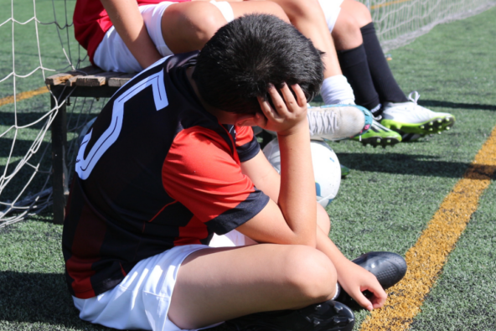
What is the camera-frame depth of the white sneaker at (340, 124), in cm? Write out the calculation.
Opposite edges: (308, 124), (372, 119)
Real size across the line of sight ≈ 26.3 cm
Apparent size = √((372 - 308)² + (124 - 119)²) = 64 px
Focal length ≈ 1260 px
Depth = focal length × real size / apparent size = 1260 × 26.3 / 64 = 517.8 cm
